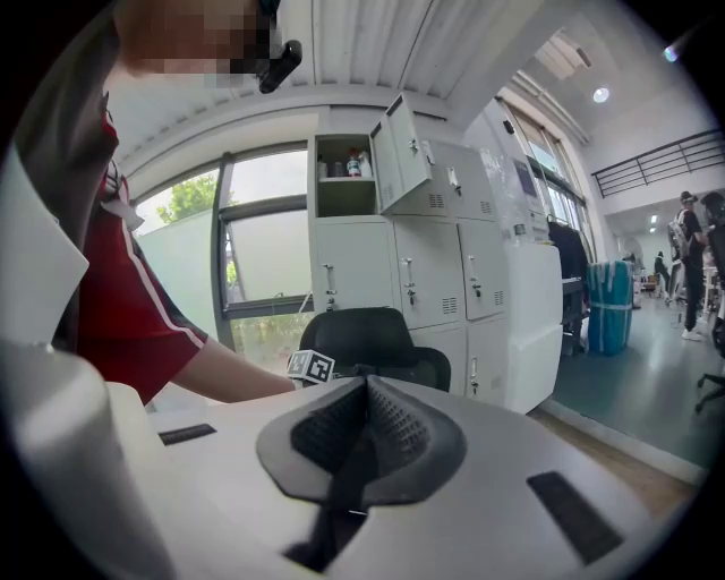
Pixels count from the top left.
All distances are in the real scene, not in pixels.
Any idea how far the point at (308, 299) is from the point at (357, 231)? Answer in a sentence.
Measured in 3D, the distance from the point at (308, 299) to the point at (357, 231) is 0.83 m.
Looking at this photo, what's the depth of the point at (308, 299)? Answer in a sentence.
The estimated depth of the point at (308, 299) from the camera is 1.29 m.
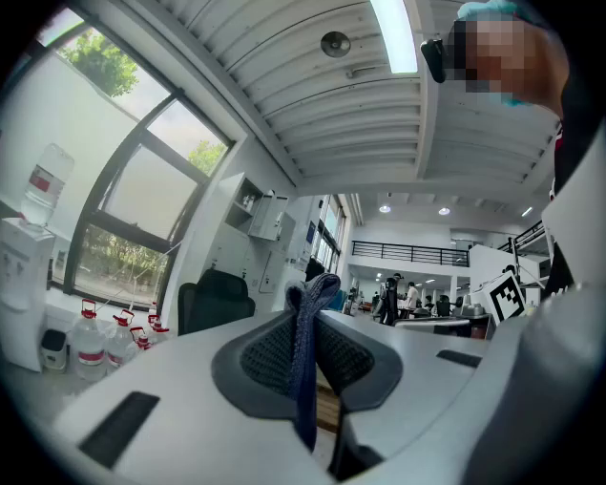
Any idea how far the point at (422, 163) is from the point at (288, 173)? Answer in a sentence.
Measured in 3D, the distance from the point at (422, 163) to the point at (288, 173) is 1.92 m.
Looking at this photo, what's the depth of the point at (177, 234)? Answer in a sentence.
The estimated depth of the point at (177, 234) from the camera is 1.24 m.
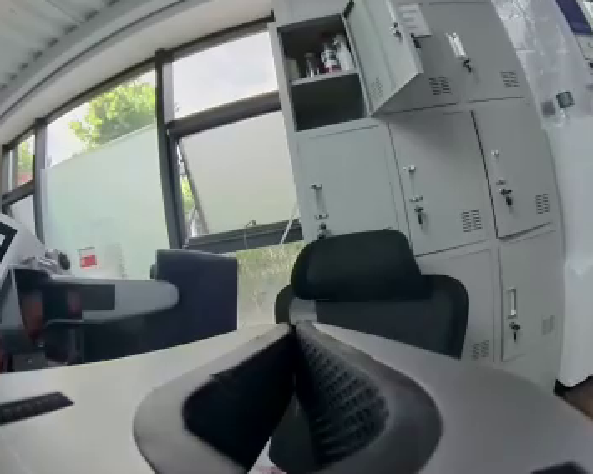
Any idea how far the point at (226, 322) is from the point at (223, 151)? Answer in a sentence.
Measured in 3D, the distance from the point at (226, 322) to the point at (223, 151) is 1.62 m.
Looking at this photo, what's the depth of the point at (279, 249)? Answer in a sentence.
The estimated depth of the point at (279, 249) from the camera is 1.60 m.
